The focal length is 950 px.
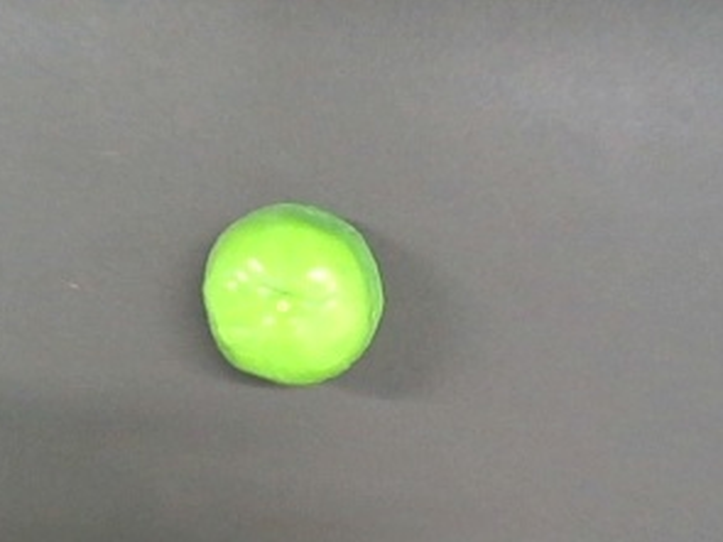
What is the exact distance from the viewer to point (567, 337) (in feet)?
1.444

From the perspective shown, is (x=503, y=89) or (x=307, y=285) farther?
(x=503, y=89)

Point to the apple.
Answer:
[292, 293]

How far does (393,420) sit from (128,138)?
177mm

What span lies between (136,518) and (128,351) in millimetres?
81

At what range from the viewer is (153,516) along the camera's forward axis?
1.477ft

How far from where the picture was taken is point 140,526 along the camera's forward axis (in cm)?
45.1

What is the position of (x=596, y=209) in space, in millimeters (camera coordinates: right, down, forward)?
(108, -27, 436)

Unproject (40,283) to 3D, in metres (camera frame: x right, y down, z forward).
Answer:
(-0.149, 0.006, 0.443)

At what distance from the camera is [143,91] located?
436 millimetres

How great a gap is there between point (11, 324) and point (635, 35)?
31.5 cm

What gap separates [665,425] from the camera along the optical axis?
44.2 centimetres

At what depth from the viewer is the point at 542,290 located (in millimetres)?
439

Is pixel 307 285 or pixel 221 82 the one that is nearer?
pixel 307 285

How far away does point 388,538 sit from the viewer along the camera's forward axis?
1.472ft

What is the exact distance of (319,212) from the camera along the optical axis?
39.9 centimetres

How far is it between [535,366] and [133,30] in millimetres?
237
